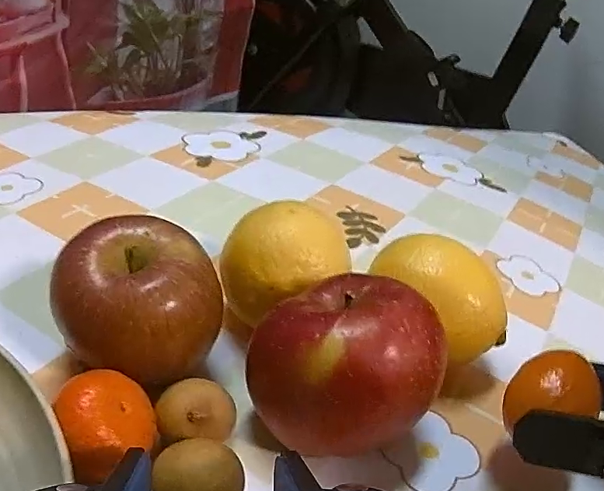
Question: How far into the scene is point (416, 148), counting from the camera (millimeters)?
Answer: 480 mm

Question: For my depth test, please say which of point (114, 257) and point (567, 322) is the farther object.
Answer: point (567, 322)

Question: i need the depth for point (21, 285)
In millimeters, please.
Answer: 251 mm

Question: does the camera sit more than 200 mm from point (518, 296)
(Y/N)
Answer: Y

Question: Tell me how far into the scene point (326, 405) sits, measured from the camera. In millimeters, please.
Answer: 173 mm

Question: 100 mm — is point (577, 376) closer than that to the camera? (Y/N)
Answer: N

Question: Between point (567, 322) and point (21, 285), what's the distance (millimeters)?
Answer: 289 mm

